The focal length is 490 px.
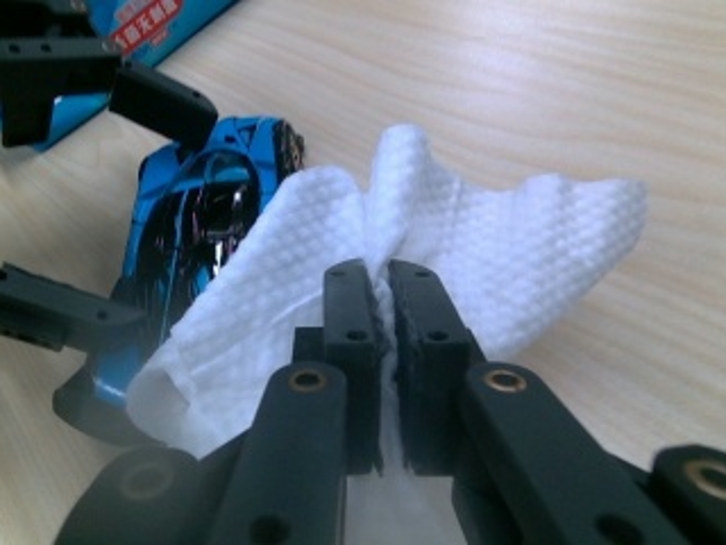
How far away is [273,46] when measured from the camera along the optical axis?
279mm

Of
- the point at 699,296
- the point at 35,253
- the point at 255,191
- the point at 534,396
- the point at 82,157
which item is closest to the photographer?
the point at 534,396

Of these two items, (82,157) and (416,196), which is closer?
(416,196)

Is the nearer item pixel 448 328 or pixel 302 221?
pixel 448 328

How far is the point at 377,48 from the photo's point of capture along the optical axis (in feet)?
0.841

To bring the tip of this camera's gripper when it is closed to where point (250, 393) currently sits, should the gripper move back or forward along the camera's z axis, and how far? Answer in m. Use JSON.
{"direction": "back", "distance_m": 0.018}

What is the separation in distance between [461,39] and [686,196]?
0.130 m

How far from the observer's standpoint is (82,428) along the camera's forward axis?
0.126 meters

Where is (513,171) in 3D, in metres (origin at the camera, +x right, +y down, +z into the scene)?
(0.058, -0.039, 0.193)

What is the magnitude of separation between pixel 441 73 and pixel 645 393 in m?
0.163

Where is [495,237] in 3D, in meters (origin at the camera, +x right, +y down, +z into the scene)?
(0.027, -0.007, 0.104)

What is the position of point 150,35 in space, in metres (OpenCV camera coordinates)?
(-0.125, -0.139, 0.280)

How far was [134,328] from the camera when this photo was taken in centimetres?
13.5

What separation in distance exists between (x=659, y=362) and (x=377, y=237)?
0.325 feet

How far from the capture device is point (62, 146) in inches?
10.59

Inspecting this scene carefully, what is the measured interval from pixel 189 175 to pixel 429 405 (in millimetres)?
154

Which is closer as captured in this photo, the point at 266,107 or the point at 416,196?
the point at 416,196

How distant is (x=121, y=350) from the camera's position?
140mm

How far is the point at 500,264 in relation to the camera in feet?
0.330

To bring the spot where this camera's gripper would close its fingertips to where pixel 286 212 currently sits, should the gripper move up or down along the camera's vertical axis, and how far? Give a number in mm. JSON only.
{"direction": "up", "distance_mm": 21}

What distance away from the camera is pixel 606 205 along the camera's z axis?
10.1 centimetres

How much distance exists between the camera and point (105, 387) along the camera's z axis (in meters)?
0.136

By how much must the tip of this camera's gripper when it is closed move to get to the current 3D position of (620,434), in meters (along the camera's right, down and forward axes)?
(0.067, 0.035, 0.023)

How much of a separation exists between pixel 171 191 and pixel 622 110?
0.178 meters

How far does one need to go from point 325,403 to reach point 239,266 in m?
0.050

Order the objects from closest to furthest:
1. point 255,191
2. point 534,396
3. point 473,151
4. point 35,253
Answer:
point 534,396 → point 255,191 → point 473,151 → point 35,253

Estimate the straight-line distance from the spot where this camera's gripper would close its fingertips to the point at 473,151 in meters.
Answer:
0.115
